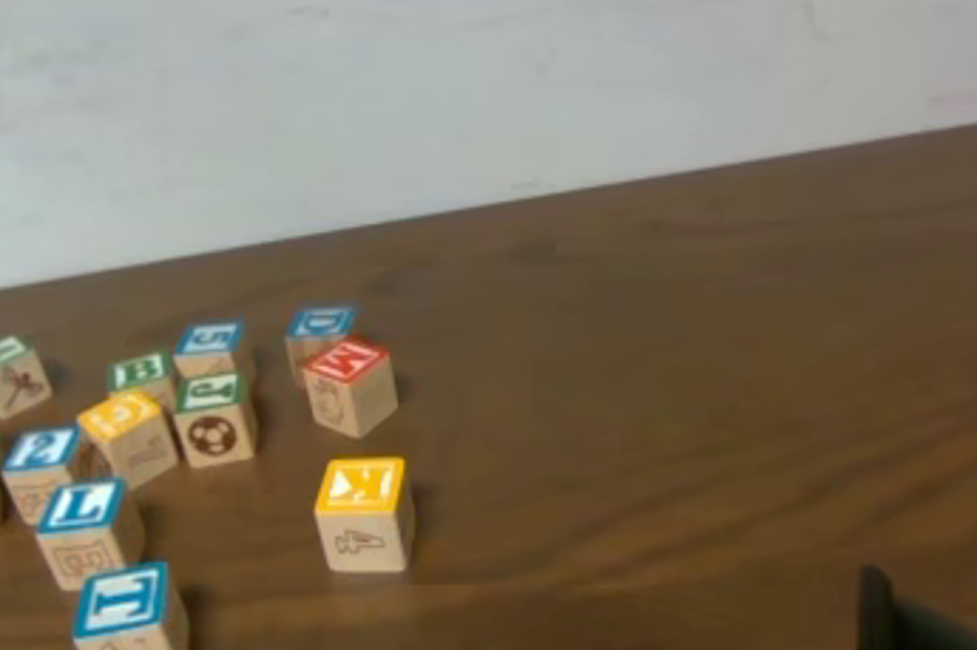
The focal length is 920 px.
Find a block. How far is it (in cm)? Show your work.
Position in the image: (132, 625)
Edge pixels: (74, 646), (184, 618)
Size in the image = sqrt((184 - 74)^2 + (646 - 618)^2) = 114 px
Physical size ≈ 3.6 cm
Depth = focal length * physical size / size in the image = 920 * 3.6 / 114 = 29.1 cm
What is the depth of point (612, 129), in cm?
60.0
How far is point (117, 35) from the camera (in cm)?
55.6
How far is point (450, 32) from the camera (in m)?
0.565
